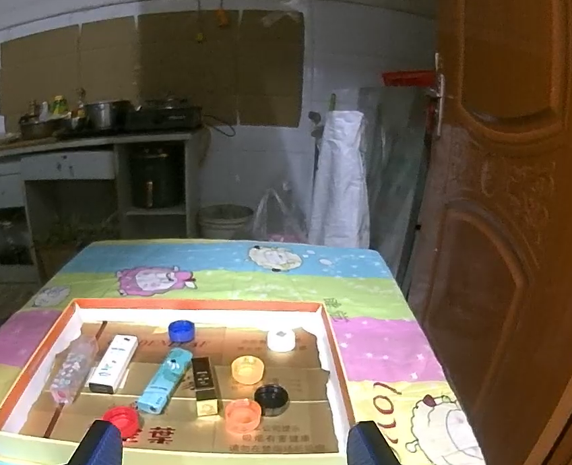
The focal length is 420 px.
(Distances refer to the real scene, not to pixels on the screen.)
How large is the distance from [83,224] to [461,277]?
5.917 ft

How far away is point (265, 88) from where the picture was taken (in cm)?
219.2

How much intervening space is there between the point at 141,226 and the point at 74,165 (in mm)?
450

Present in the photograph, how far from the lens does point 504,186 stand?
2.472 feet

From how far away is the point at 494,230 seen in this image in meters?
0.79

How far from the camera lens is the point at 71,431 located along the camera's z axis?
0.29 metres

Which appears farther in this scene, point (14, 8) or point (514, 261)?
point (14, 8)

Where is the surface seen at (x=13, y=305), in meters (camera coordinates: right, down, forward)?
(-0.960, 0.220, 1.226)

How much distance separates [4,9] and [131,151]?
4.828 feet

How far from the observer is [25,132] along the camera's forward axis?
1.75 metres

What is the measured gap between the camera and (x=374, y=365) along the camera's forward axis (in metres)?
0.42

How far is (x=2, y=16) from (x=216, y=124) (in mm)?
1593

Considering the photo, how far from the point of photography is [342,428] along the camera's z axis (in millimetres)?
322

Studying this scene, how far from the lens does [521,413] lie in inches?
23.10

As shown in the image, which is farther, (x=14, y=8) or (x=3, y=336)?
(x=14, y=8)

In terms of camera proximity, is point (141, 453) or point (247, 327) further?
point (247, 327)

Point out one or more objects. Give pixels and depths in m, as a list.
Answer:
- shallow tray (337, 389): 0.360 m

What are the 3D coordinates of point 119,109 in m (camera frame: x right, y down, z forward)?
(-0.763, -0.616, 1.818)
